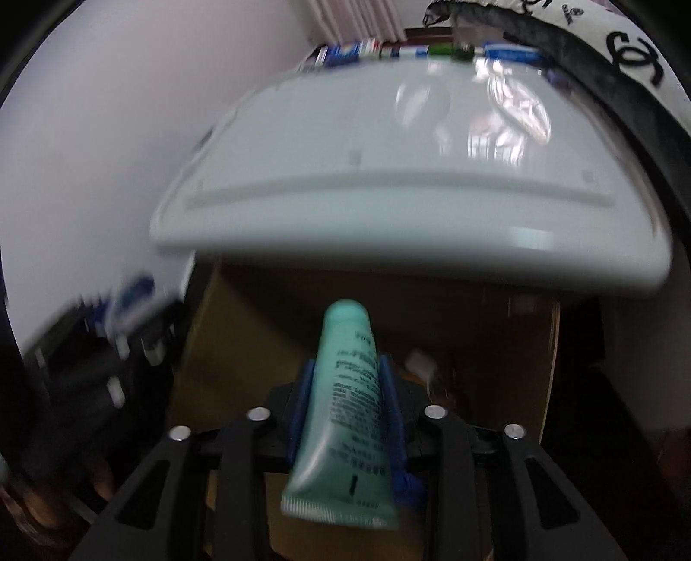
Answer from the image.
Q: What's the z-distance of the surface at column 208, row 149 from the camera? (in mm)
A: Somewhere near 350 mm.
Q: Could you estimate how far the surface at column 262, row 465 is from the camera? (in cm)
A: Its depth is about 6.2 cm.
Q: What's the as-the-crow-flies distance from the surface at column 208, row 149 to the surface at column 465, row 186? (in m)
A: It's about 0.404 m.
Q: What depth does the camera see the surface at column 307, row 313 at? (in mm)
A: Close to 492 mm.
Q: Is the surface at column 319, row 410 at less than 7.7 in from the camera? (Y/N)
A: Y
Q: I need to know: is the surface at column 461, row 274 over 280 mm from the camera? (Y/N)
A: N
